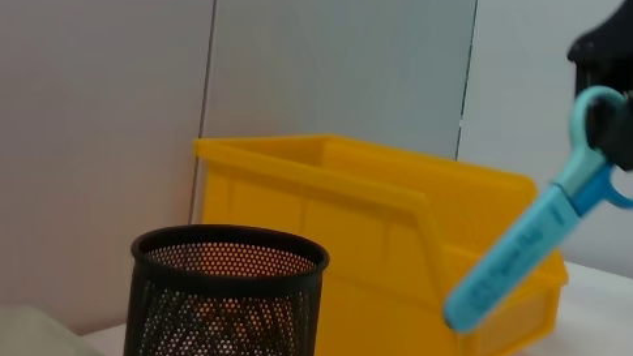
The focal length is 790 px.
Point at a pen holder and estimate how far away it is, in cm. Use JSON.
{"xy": [225, 313], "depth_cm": 30.7}
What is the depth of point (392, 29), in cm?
75.4
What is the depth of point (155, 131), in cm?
52.6
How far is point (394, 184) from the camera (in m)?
0.595
